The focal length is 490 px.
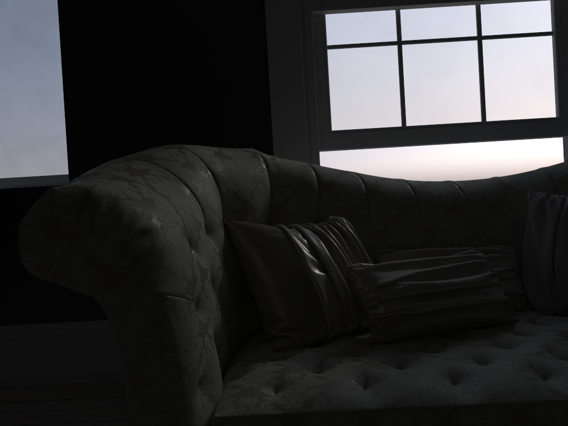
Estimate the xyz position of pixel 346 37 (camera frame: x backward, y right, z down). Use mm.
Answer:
(-2641, 338, -993)

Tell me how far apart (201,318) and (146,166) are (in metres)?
0.49

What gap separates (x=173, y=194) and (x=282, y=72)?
1.40 meters

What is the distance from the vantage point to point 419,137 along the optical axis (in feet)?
8.59

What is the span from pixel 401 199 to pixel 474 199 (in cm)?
31

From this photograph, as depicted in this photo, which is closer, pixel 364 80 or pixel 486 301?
pixel 486 301

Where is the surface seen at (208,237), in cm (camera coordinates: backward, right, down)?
(-153, -24, 4)

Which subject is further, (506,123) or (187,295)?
(506,123)

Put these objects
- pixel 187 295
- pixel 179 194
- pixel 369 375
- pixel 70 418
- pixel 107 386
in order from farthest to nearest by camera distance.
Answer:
pixel 107 386, pixel 70 418, pixel 179 194, pixel 369 375, pixel 187 295

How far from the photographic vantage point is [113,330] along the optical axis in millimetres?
1050

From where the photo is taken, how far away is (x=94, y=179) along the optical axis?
1168 mm

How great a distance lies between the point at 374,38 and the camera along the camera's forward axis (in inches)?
104

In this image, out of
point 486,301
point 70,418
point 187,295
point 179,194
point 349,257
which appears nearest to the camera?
point 187,295

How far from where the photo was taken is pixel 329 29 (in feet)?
8.67

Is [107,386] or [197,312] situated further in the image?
[107,386]

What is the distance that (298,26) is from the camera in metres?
2.53

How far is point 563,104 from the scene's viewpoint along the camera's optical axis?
2.61 m

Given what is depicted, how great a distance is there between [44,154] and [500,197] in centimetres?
260

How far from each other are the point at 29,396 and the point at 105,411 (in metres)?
0.55

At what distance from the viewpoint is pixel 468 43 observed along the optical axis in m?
2.63

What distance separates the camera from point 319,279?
155 cm

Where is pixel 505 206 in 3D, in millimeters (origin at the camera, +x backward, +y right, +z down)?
(-2013, 907, -69)

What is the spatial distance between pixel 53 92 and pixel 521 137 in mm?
2737
